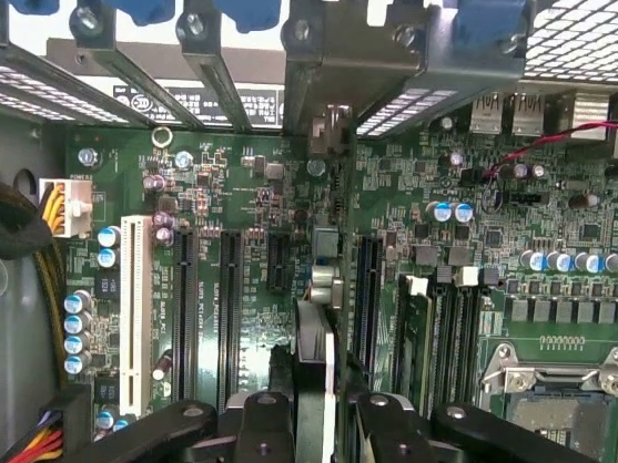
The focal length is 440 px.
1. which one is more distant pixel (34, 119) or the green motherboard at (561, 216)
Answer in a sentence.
The farther one is the green motherboard at (561, 216).
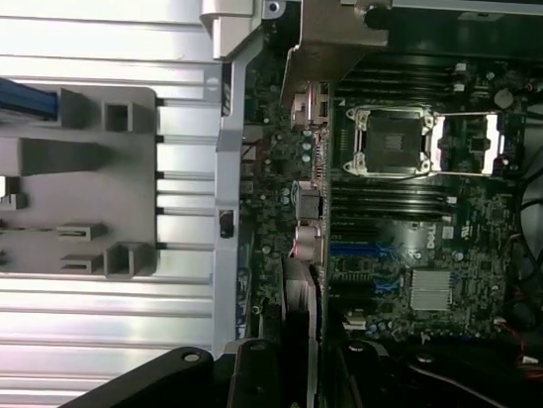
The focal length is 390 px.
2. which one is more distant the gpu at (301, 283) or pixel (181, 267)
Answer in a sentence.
The farther one is pixel (181, 267).
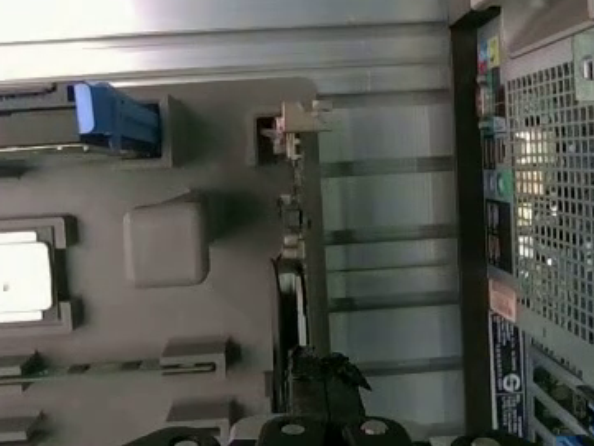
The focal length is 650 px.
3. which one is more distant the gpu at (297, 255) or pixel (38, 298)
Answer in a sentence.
The farther one is pixel (38, 298).
